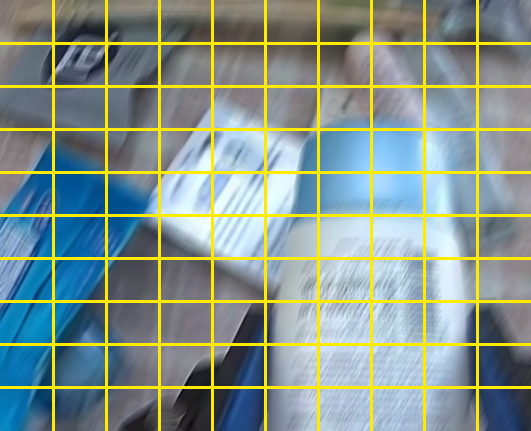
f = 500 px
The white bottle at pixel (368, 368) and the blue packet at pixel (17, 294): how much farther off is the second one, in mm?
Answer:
72 millimeters.
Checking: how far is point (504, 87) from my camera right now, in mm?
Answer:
206 millimeters.
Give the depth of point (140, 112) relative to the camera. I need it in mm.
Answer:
199 millimeters.
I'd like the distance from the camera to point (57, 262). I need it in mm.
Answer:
164 millimeters.
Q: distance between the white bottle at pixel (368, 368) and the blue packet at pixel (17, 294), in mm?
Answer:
134 millimeters.
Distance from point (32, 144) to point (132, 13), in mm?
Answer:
70 millimeters.
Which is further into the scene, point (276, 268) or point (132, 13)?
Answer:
Point (132, 13).
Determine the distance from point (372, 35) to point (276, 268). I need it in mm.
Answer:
103 millimeters.
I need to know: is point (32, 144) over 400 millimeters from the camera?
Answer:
No.
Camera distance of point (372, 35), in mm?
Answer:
192 millimeters.
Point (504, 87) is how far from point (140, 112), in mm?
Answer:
164 millimeters.
